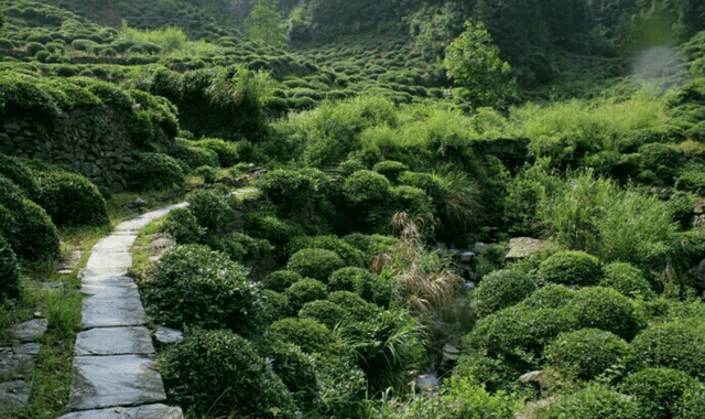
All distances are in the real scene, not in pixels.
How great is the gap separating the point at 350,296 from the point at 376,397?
1.40 metres

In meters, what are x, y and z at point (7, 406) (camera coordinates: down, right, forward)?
(1.20, -2.11, 3.30)

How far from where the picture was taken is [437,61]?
3803cm

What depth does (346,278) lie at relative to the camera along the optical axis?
804 cm

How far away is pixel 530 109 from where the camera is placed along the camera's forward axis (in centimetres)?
1934

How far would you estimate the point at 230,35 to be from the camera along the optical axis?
45.4 meters

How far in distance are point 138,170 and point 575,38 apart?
4335 centimetres

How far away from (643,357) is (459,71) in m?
16.4

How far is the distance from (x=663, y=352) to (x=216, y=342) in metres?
5.67

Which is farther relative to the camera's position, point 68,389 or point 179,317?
point 179,317

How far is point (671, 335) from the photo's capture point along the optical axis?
700 cm

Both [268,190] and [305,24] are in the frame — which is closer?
[268,190]

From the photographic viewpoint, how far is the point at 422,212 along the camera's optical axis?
11.3m

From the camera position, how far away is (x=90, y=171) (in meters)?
9.25

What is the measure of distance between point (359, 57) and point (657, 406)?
134 feet

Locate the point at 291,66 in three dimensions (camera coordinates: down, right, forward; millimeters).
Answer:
(-7892, -3382, 29844)

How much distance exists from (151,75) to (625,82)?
2962 cm

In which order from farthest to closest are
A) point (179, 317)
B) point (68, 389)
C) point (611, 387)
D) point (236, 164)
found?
point (236, 164) → point (611, 387) → point (179, 317) → point (68, 389)

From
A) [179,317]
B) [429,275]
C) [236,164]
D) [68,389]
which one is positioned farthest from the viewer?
[236,164]

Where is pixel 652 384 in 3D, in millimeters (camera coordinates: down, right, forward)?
(1991, 3423, 6152)

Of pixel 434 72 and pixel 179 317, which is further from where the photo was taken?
pixel 434 72

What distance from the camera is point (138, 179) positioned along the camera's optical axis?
10.1 metres

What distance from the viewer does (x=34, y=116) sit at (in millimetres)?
8352
